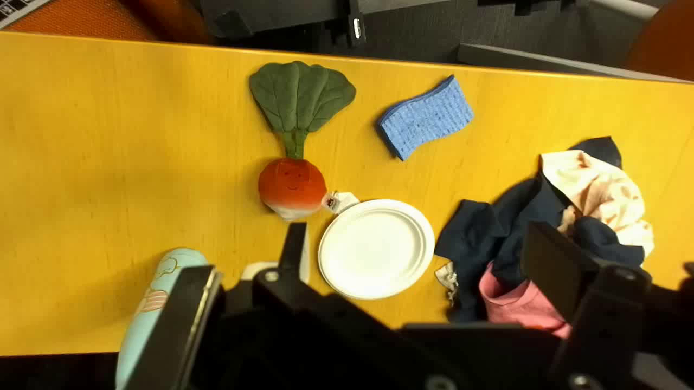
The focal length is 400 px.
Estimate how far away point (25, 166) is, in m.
0.480
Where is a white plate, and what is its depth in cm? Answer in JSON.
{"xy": [377, 249], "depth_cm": 59.8}
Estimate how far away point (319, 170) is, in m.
0.534
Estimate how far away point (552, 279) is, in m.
0.136
